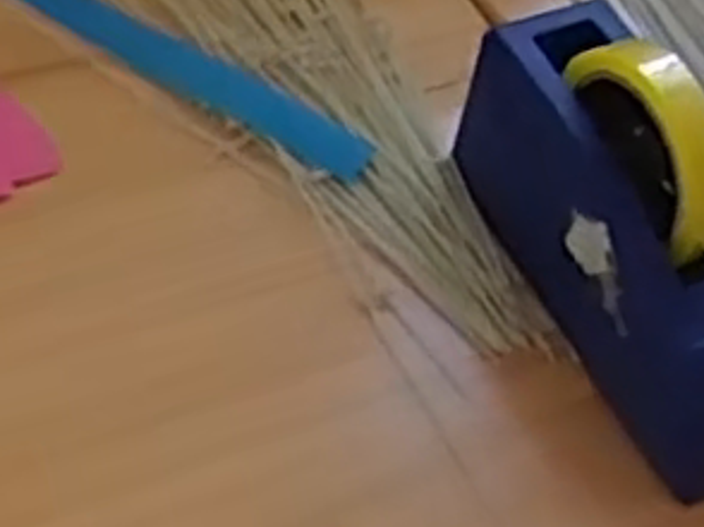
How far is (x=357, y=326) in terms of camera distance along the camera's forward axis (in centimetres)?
65.1

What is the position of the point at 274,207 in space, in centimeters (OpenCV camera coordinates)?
(-3.6, -2.6, 68.7)

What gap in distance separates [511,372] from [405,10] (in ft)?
0.727

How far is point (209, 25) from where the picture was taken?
75.0cm

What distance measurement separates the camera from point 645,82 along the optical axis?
58.5cm

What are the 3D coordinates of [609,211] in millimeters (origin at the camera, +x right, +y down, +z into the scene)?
(106, -21, 609)

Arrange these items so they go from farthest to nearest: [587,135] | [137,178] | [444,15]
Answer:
1. [444,15]
2. [137,178]
3. [587,135]

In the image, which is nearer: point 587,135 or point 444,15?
point 587,135

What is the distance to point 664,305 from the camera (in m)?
0.603

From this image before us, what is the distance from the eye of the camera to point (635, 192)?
1.996ft

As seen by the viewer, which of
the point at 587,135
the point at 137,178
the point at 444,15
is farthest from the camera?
the point at 444,15

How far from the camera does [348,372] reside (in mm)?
630

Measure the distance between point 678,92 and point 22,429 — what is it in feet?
0.957

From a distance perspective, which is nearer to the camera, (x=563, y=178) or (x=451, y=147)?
(x=563, y=178)

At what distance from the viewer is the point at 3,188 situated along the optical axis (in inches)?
26.81

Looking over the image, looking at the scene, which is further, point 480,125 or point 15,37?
point 15,37

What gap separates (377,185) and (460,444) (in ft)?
0.442

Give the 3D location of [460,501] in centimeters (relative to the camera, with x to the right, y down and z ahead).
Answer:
(4.4, 9.6, 61.2)

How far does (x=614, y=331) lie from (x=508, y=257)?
73mm

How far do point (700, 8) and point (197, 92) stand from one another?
0.914 ft

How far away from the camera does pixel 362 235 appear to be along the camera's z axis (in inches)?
26.94

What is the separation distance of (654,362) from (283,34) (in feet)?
0.860

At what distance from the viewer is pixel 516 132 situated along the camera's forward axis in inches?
25.49
